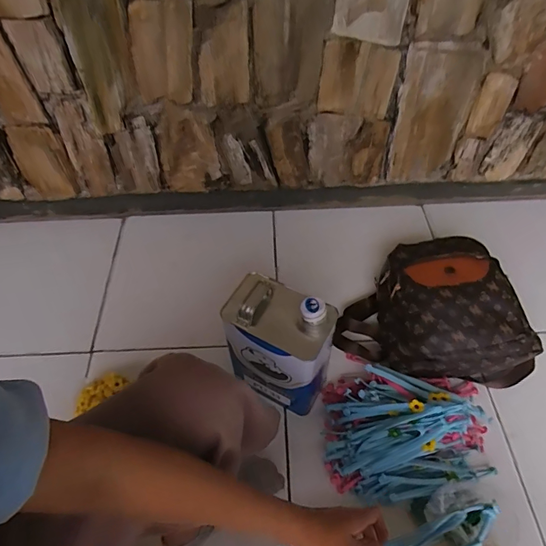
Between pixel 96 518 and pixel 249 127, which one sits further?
pixel 249 127

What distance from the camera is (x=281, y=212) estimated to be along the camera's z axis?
108.0cm

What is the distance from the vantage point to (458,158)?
100.7 cm

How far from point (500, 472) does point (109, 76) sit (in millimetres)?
1040

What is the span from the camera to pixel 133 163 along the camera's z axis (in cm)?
98.1

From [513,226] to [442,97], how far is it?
402 mm

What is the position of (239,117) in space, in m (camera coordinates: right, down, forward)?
(-0.073, -0.337, 0.903)

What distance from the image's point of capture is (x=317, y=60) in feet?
2.690

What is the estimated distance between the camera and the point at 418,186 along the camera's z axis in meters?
1.062

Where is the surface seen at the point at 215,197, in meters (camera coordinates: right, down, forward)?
(-0.144, -0.189, 1.052)

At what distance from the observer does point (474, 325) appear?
726 millimetres

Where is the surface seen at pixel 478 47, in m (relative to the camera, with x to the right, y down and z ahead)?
(0.398, -0.438, 0.808)

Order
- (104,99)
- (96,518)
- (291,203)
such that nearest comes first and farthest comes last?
(96,518)
(104,99)
(291,203)

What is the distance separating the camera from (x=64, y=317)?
3.933ft

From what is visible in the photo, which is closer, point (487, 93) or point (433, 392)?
point (433, 392)

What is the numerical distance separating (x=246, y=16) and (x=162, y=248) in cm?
60.2

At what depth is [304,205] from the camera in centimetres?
107.7

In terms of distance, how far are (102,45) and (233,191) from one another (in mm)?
407

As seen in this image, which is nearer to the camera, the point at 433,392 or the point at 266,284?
the point at 266,284

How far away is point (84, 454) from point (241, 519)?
156 mm

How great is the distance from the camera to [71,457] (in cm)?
27.1

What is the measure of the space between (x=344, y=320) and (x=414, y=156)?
43.8 centimetres

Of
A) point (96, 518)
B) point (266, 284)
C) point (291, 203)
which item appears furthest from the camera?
point (291, 203)
